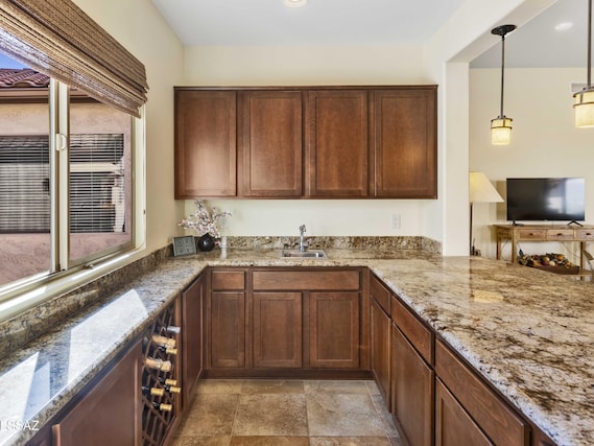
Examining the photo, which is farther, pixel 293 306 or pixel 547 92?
pixel 547 92

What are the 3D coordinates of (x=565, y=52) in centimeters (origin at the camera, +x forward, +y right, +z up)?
(401, 290, 184)

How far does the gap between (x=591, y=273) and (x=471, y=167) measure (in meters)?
1.77

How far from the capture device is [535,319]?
4.54ft

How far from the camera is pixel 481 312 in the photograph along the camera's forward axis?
1465 mm

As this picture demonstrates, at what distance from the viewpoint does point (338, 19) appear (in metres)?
2.77

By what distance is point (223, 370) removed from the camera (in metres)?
2.69

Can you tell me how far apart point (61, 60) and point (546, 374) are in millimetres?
1903

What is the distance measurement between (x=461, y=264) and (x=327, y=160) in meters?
1.28

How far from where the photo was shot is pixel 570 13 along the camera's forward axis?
120 inches

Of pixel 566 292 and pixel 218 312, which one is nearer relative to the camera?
pixel 566 292

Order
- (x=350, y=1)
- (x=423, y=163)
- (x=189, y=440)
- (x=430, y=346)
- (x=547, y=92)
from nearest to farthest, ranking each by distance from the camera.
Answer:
(x=430, y=346)
(x=189, y=440)
(x=350, y=1)
(x=423, y=163)
(x=547, y=92)

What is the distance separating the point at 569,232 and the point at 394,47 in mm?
3027

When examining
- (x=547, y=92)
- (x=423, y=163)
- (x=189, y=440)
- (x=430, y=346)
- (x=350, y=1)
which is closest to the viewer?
(x=430, y=346)

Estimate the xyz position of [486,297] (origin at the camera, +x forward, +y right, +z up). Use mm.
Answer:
(1691, 871, -341)

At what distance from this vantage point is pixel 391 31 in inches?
118

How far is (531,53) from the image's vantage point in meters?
4.01

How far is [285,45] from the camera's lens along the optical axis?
321cm

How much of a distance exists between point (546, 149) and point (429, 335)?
4268 millimetres

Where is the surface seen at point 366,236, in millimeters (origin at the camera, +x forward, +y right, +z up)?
(3343, 641, -125)

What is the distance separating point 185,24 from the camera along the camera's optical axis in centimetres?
279

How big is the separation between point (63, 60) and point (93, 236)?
93 cm

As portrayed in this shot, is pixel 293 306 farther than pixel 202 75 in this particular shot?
No
